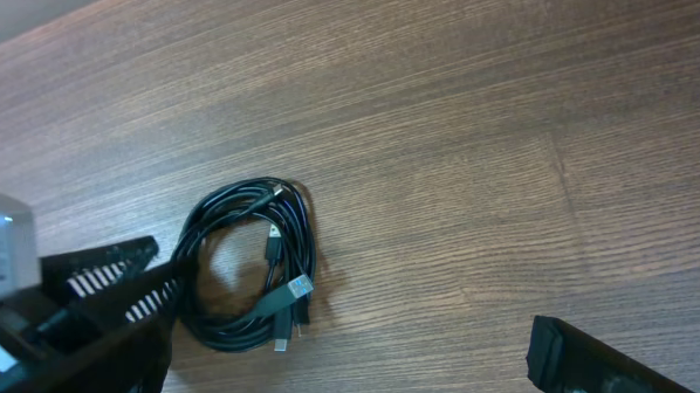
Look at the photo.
1. what depth is pixel (75, 170) at
Answer in a sentence.
Pixel (75, 170) sits about 14.1 inches away.
2. what depth is pixel (88, 25) at
Answer in a sentence.
Pixel (88, 25) sits about 16.1 inches away.
3. what depth is pixel (514, 365) at
Answer in a sentence.
Pixel (514, 365) sits about 8.7 inches away.
4. what depth is pixel (265, 206) at
Answer in a sentence.
Pixel (265, 206) sits about 11.3 inches away.
5. what depth is pixel (473, 124) at
Answer in a sentence.
Pixel (473, 124) sits about 10.4 inches away.
6. what depth is pixel (519, 222) at
Answer in a sentence.
Pixel (519, 222) sits about 9.5 inches away.
7. depth from camera for pixel (433, 353)
Tell me briefly.
Somewhere near 9.2 inches.
8. How far apart are pixel (265, 206) and pixel (519, 222) in real space, point to point? Tell me briefly.
About 7.0 inches, straight-line.
